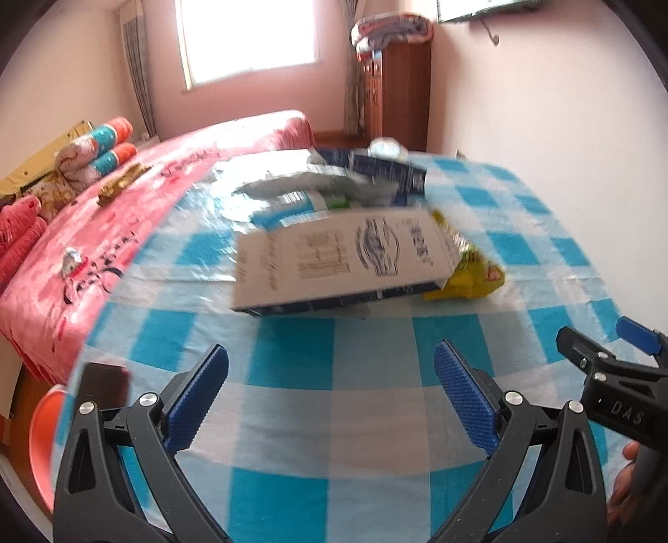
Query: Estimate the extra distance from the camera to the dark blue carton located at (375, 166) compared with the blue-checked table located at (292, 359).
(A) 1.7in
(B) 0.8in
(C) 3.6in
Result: (C)
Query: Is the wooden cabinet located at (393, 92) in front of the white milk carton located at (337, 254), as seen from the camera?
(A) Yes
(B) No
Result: (B)
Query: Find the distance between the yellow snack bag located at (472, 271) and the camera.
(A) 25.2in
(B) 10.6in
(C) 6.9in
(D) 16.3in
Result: (C)
